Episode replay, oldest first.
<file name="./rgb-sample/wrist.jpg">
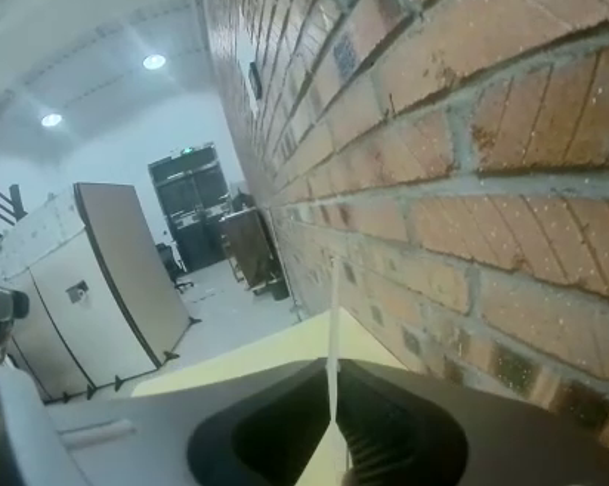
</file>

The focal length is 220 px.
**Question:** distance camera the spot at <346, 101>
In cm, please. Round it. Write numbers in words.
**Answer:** twenty-three centimetres

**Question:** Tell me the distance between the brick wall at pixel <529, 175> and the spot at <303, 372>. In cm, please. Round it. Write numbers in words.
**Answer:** sixteen centimetres

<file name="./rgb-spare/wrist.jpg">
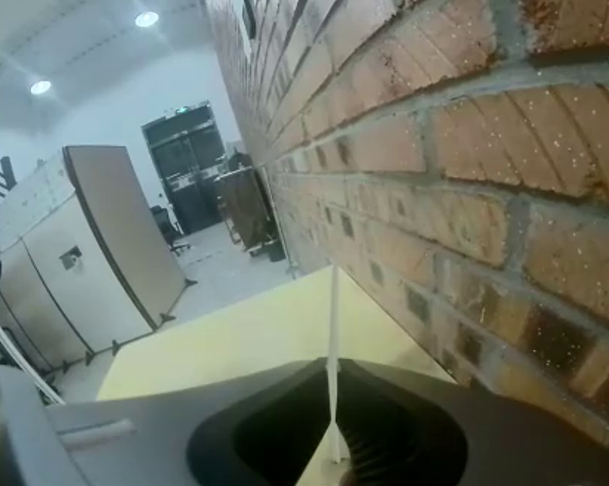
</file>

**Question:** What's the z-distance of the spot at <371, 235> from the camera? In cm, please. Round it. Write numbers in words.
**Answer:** thirty centimetres

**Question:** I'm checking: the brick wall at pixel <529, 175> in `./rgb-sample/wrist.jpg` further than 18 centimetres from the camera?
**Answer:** no

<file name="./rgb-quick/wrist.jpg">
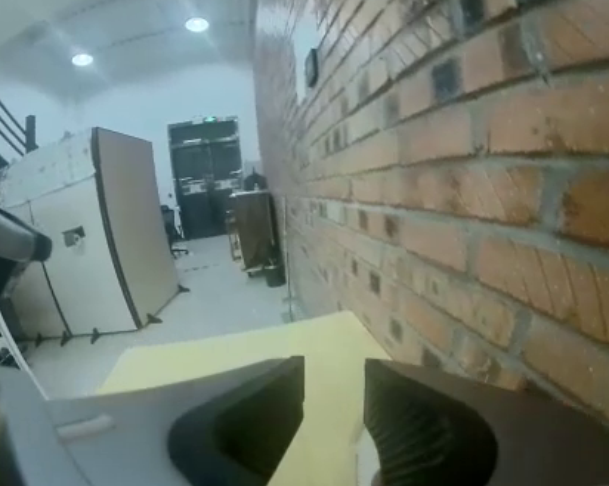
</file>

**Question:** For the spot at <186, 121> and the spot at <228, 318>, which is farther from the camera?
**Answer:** the spot at <186, 121>

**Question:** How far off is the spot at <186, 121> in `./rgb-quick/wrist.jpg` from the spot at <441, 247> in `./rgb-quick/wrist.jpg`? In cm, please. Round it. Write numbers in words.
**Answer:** six hundred thirty-eight centimetres

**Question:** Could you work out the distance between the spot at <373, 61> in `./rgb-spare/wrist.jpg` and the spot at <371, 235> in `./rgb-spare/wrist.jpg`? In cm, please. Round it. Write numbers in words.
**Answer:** twenty-one centimetres

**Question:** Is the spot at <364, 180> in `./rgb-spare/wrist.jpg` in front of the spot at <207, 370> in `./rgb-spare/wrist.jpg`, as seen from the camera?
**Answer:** yes

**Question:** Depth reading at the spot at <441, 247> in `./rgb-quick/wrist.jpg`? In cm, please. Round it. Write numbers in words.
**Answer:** twenty-three centimetres

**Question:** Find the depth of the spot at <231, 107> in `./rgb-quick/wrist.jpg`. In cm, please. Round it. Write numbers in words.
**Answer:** four hundred ninety-seven centimetres

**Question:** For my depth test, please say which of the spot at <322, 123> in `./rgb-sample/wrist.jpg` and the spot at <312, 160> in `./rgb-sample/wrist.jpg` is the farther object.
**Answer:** the spot at <312, 160> in `./rgb-sample/wrist.jpg`

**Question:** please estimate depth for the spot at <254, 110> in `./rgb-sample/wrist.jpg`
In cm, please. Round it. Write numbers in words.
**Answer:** seventy-eight centimetres

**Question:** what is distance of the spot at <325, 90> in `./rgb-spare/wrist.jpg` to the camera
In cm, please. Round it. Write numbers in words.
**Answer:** twenty-six centimetres

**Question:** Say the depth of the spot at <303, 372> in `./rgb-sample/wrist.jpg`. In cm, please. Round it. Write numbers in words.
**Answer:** nine centimetres

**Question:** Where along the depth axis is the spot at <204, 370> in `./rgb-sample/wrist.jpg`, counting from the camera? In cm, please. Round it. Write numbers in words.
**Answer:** forty-nine centimetres

